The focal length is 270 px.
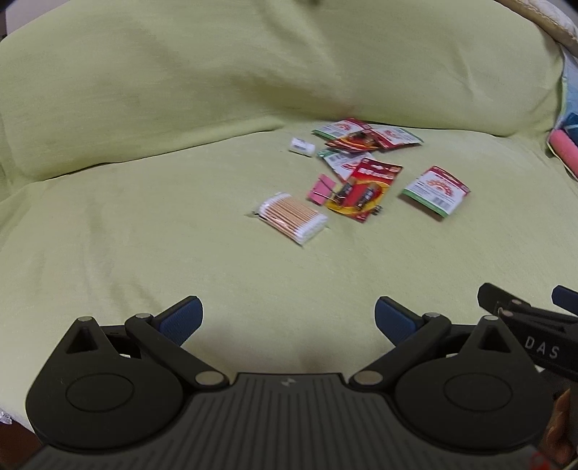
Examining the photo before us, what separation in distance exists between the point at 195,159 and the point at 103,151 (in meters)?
0.199

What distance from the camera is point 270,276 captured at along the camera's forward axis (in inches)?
11.34

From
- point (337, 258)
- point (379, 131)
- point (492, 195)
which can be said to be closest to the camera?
point (337, 258)

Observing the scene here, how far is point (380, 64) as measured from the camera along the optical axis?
465 mm

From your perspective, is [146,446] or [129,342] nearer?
[146,446]

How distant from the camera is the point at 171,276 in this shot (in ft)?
0.906

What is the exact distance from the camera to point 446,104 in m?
0.519

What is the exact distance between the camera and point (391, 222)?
1.135ft

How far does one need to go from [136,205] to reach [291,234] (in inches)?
9.20

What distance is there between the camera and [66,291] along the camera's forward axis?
0.786 feet

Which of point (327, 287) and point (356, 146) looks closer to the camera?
point (327, 287)

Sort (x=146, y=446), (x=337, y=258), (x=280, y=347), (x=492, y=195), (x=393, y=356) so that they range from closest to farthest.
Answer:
(x=146, y=446), (x=393, y=356), (x=280, y=347), (x=337, y=258), (x=492, y=195)

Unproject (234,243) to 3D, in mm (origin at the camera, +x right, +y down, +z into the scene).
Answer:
(-68, 5, 317)

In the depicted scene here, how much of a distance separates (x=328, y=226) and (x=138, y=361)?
0.984 feet

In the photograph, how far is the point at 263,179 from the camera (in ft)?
1.333

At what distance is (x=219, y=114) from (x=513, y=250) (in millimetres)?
553

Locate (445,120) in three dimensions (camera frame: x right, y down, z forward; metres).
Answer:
(0.373, -0.287, 0.547)

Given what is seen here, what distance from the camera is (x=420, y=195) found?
0.355 metres

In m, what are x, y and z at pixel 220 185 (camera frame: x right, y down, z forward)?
(-0.106, -0.078, 0.390)

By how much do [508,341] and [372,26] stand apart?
0.593 m

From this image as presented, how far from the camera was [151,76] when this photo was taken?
0.377m

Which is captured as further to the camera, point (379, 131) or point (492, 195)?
point (379, 131)

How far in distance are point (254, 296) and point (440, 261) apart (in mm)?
225
